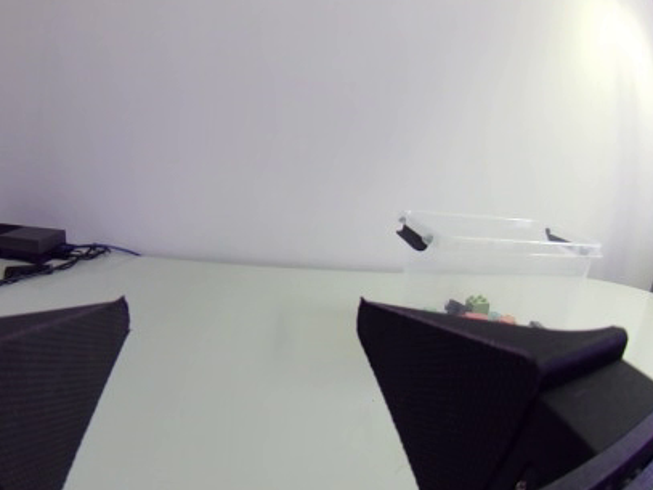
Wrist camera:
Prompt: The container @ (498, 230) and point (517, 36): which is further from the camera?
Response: I'd go with point (517, 36).

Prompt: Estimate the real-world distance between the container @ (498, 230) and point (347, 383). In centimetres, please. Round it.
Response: I'd say 35 cm.

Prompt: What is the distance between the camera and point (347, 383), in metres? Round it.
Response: About 0.41 m from the camera.

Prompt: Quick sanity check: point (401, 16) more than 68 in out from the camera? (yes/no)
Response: no

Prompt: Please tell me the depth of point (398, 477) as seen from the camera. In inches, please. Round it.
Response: Close to 11 in.

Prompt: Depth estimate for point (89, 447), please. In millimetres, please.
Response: Roughly 233 mm.

